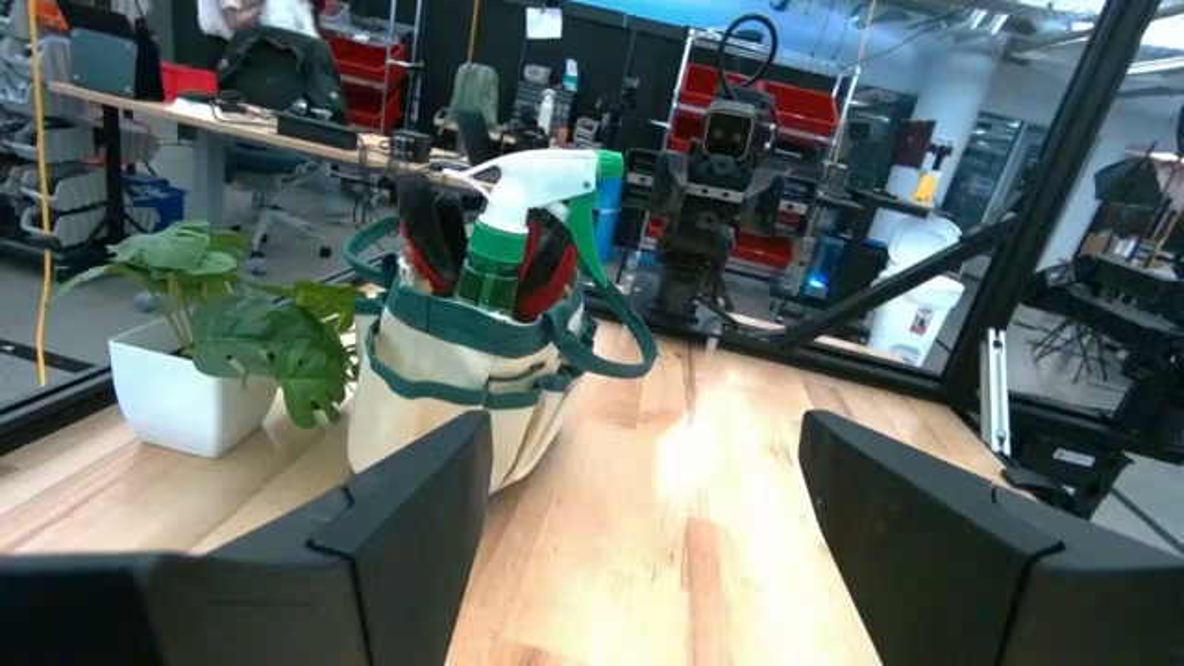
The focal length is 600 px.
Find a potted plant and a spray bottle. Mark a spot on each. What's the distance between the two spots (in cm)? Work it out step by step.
Potted plant: pixel (235, 343), depth ≈ 31.2 cm
Spray bottle: pixel (548, 176), depth ≈ 31.6 cm
Offset in the image plane ≈ 18.6 cm
Depth offset = 31.6 - 31.2 = 0.4 cm
Total distance = √(offset in the image plane² + depth offset²) = √(18.6² + 0.4²) = 18.6 cm
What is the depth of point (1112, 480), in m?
0.736
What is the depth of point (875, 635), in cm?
8.5
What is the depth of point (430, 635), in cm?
7.8
